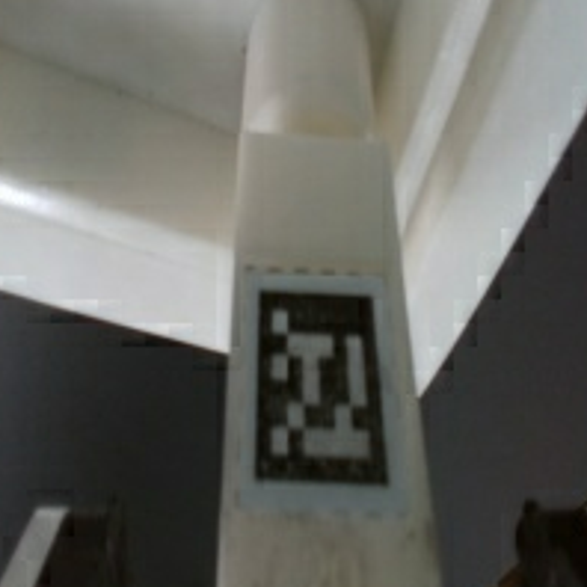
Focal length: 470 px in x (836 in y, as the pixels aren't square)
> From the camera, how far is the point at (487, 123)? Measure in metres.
about 0.103 m
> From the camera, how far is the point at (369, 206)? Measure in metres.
about 0.089 m
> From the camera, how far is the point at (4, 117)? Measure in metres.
about 0.117 m
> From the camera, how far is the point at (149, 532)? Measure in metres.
about 0.265 m
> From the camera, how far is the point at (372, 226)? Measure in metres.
about 0.088 m
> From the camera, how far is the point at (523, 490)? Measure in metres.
about 0.244 m
